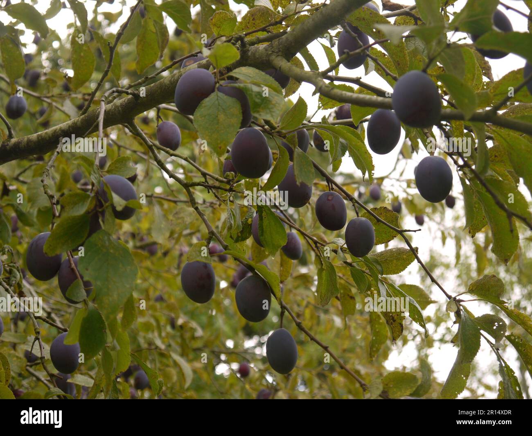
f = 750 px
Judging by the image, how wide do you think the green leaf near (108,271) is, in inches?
1.5
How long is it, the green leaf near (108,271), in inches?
2.4
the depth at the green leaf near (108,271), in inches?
20.4
